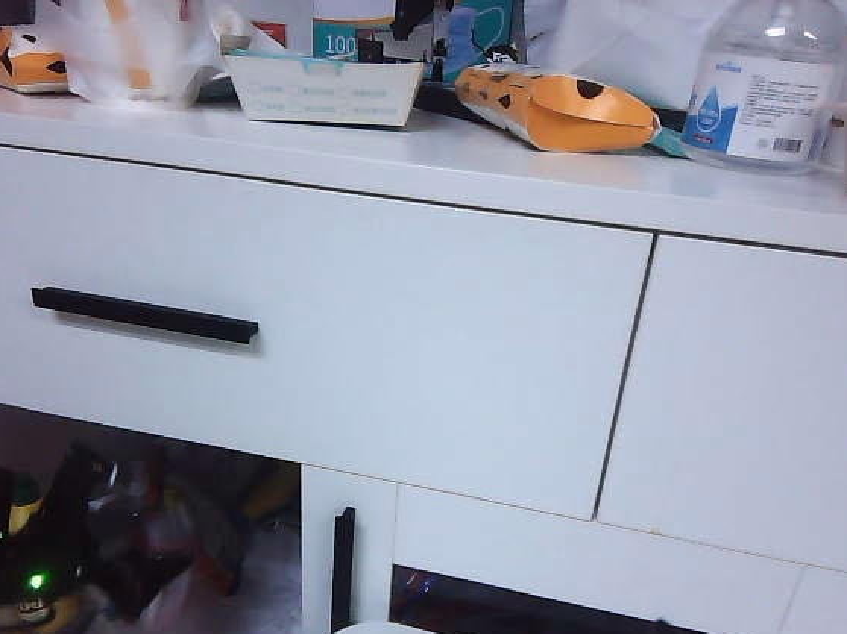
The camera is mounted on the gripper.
Input: After a horizontal flip of the picture, which one should I tell a viewer is the rightmost, the horizontal black handle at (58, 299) or the sanitiser bottle at (767, 82)?
Output: the horizontal black handle
Input: Reading the photo as a north-up map, which of the horizontal black handle or the sanitiser bottle at (767, 82) would you reach first when walking in from its northern edge?
Output: the sanitiser bottle
Input: Coming at the horizontal black handle from the side opposite the gripper: is that from the left or right in the image?
Output: left
Input: A hand reaching in from which edge of the photo is less likely to knock the sanitiser bottle at (767, 82), right or left?
Output: left
